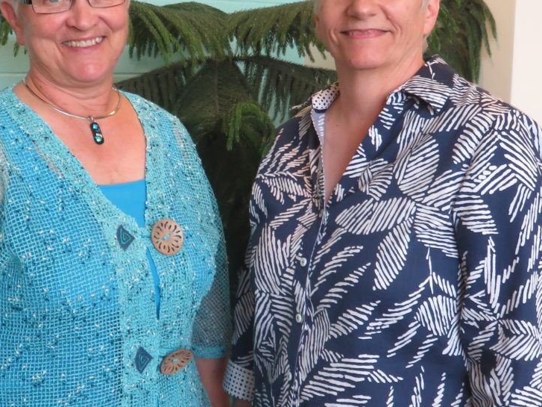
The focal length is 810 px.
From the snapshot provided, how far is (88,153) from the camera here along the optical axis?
1.27 m

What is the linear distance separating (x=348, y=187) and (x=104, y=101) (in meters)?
0.45

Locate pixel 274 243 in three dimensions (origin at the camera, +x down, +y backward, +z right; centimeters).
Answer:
(6, -125, 1)

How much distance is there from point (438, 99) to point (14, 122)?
0.62 m

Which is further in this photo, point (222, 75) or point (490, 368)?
point (222, 75)

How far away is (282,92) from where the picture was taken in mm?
1883

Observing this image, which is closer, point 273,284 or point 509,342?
point 509,342

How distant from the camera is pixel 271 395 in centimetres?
128

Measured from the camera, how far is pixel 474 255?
1.06 m

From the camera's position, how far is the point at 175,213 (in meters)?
1.33

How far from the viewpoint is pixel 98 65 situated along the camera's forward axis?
127cm

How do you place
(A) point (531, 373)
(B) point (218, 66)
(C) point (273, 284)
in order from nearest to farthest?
(A) point (531, 373) → (C) point (273, 284) → (B) point (218, 66)

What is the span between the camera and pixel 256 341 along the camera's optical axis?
1.32m

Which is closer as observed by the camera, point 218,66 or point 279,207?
point 279,207

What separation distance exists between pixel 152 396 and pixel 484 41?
1145 mm

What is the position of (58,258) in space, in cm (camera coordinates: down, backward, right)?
(8, -116, -31)

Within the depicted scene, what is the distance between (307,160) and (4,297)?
1.69ft

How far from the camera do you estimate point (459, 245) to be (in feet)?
3.55

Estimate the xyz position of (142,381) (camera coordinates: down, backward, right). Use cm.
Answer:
(28, -125, -20)

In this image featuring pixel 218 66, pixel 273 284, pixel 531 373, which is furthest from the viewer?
pixel 218 66

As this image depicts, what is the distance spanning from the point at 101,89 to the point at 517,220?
2.25 ft

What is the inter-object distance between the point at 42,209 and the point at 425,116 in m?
0.56

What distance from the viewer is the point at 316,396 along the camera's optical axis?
117 cm
